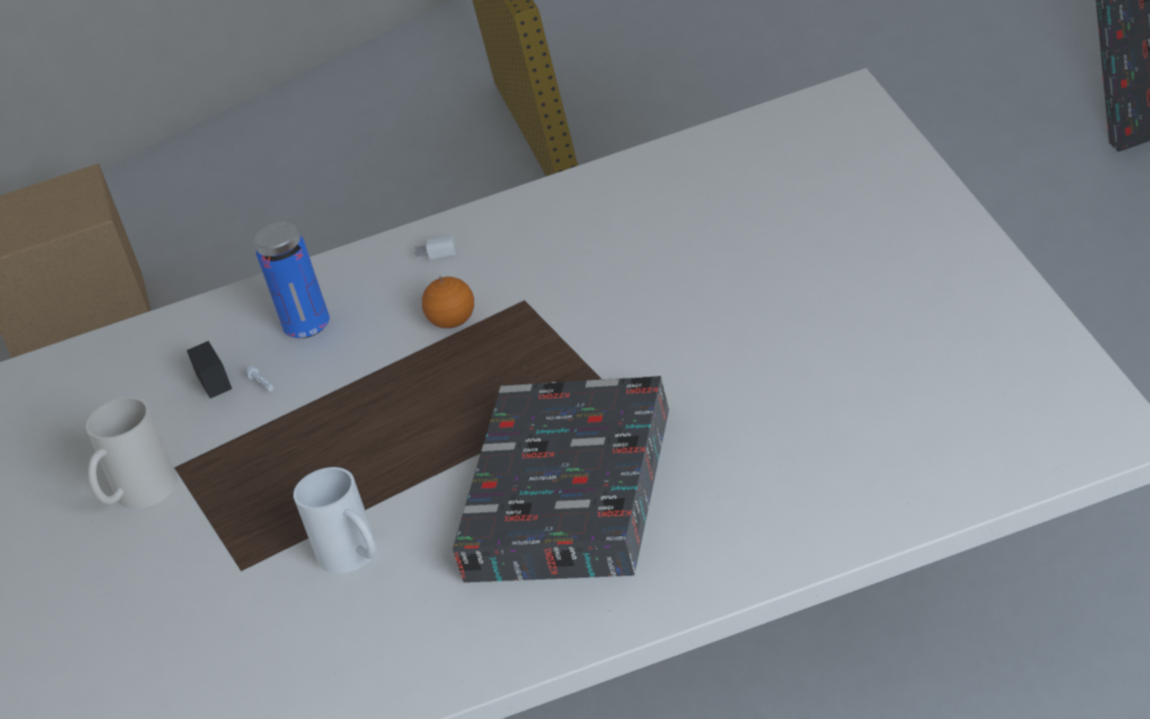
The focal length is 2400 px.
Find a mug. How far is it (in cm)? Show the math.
Pixel: (335, 520)
Edges: (317, 470), (353, 570)
Span in pixels = √((353 − 317)² + (570 − 470)²) = 106 px
True span ≈ 12.0 cm
Depth = focal length × true span ÷ span in pixels = 2400 × 12.0 ÷ 106 = 271.7 cm
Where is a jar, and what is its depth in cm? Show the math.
Pixel: (291, 279)
Edges: (271, 223), (311, 336)
Span in pixels = √((311 − 271)² + (336 − 223)²) = 120 px
True span ≈ 15.6 cm
Depth = focal length × true span ÷ span in pixels = 2400 × 15.6 ÷ 120 = 312.0 cm
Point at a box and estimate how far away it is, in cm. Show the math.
Pixel: (209, 369)
Edges: (197, 345), (221, 393)
Span in pixels = √((221 − 197)² + (393 − 345)²) = 54 px
True span ≈ 7.2 cm
Depth = focal length × true span ÷ span in pixels = 2400 × 7.2 ÷ 54 = 320.0 cm
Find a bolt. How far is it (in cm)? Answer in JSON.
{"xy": [255, 375], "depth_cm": 303.3}
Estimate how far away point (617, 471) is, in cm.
266.4
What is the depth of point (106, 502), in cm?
285.0
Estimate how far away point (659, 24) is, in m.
5.319
